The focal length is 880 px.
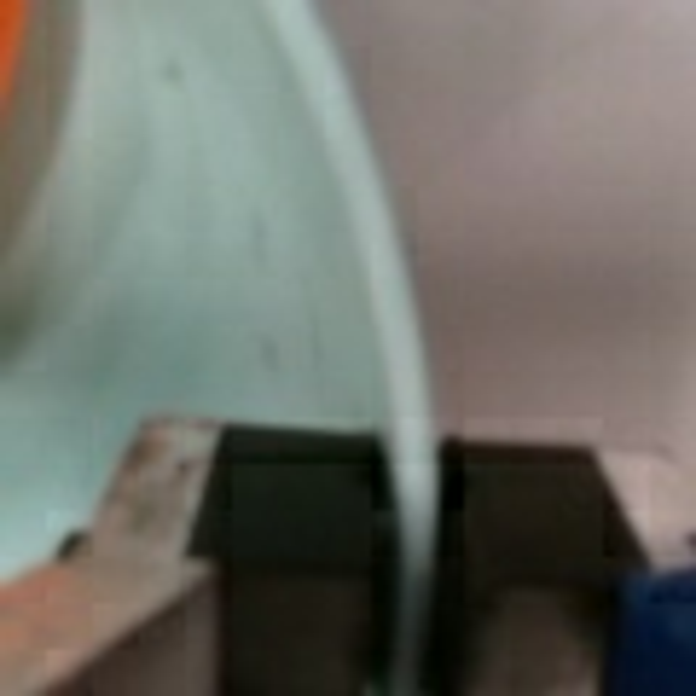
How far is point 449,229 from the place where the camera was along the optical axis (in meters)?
0.132

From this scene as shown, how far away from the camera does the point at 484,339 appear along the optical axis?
0.135 m

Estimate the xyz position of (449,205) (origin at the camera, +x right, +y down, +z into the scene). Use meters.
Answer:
(0.011, -0.025, 0.131)

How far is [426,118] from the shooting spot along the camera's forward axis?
128 millimetres

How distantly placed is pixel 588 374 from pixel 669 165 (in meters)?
0.032

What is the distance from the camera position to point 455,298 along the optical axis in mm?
134

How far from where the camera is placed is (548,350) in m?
0.134

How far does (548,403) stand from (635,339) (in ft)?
0.053

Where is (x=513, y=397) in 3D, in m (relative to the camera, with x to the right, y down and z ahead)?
(0.021, 0.003, 0.137)

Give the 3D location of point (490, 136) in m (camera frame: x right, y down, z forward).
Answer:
(0.017, -0.035, 0.128)

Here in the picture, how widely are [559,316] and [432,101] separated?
37 mm

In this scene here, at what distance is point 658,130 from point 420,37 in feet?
0.119

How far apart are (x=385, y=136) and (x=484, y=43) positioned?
0.061 feet

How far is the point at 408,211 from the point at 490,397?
0.031m

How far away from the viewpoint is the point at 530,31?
0.125 meters

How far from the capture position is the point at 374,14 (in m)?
0.125

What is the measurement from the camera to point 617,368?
13.3 centimetres

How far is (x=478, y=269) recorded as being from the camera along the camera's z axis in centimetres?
13.3
